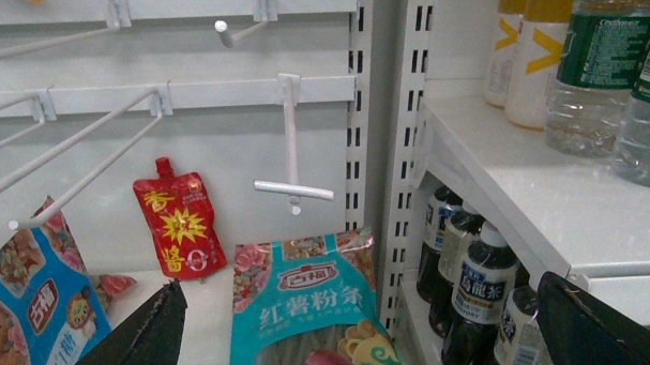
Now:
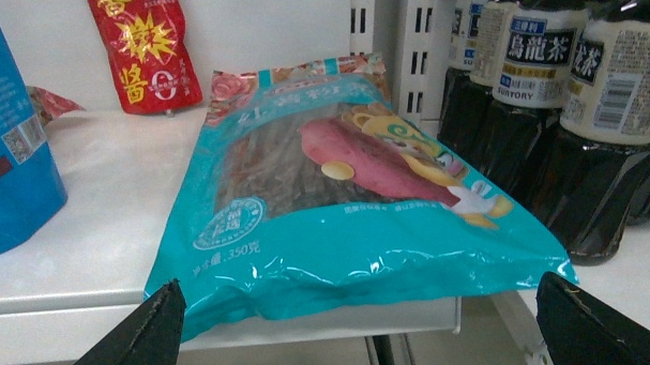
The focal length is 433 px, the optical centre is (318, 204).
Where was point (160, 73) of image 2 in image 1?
[194, 251]
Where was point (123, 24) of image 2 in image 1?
[165, 216]
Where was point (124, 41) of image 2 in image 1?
[166, 229]
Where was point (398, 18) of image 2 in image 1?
[385, 195]
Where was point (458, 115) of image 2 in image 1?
[431, 281]
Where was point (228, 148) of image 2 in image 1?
[254, 354]
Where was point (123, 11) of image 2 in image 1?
[165, 207]
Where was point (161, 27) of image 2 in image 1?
[194, 216]
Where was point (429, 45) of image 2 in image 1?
[410, 217]
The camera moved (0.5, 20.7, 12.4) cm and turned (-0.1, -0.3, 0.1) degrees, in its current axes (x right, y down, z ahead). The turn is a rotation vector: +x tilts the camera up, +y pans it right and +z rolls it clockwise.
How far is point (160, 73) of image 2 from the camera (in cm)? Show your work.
In image 1: (194, 251)
Lens distortion: small
With the camera's turn undone = (194, 251) rotated by (0.1, 0.3, -0.1) degrees = (197, 250)
Disparity in y = 250 - 73 = 177 px
Pixels from centre = 250 - 204 = 46 px
Depth = (focal length * move down - pixels from centre * move ahead) / disparity = (433 * 20.7 - 46 * 12.4) / 177 = (8963.1 - 570.4) / 177 = 8392.7 / 177 = 47.4 cm
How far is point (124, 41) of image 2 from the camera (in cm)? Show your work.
In image 1: (166, 229)
Lens distortion: small
With the camera's turn undone = (166, 229) rotated by (0.1, 0.3, -0.1) degrees = (169, 228)
Disparity in y = 228 - 41 = 187 px
Pixels from centre = 228 - 204 = 24 px
Depth = (focal length * move down - pixels from centre * move ahead) / disparity = (433 * 20.7 - 24 * 12.4) / 187 = (8963.1 - 297.6) / 187 = 8665.5 / 187 = 46.3 cm
